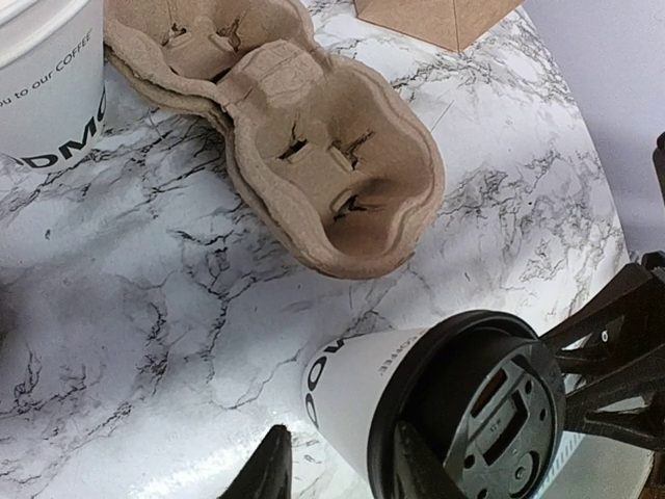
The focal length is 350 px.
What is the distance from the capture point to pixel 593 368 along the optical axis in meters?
0.15

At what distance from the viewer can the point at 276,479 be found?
0.243 ft

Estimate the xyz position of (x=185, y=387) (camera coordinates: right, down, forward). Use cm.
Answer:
(-8.1, 6.9, 16.4)

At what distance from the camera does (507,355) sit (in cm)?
9.4

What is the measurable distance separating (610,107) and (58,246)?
70.3 centimetres

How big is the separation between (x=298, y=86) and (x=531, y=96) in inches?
13.91

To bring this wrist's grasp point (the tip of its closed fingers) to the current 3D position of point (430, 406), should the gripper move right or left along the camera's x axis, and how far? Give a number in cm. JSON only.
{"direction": "right", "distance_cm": 2.6}

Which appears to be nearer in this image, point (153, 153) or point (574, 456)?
point (153, 153)

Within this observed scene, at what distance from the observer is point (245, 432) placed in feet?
0.57

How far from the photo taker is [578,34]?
0.42 m

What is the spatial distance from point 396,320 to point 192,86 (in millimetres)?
180

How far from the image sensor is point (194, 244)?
177mm

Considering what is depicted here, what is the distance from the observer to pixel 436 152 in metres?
0.19

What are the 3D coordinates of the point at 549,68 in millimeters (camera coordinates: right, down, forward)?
(318, -285, 414)

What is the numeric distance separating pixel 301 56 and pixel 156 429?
204mm

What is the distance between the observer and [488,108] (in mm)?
311

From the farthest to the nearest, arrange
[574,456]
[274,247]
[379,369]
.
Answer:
[574,456] > [274,247] > [379,369]

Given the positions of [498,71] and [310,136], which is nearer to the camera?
[310,136]

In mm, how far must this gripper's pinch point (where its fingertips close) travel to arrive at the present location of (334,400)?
38

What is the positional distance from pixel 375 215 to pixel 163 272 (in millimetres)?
115

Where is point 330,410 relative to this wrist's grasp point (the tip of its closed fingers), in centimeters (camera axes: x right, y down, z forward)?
(-0.4, 0.8, 3.8)

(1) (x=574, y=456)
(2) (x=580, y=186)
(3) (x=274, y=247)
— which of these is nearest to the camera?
(3) (x=274, y=247)

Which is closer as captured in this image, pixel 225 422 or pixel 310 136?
pixel 225 422

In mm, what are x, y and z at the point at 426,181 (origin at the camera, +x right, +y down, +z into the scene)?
(48, -41, 185)

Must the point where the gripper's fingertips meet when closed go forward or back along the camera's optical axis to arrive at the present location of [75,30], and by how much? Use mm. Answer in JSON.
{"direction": "back", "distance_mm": 19}

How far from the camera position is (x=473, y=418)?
0.286 ft

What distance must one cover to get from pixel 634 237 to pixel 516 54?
14.87 inches
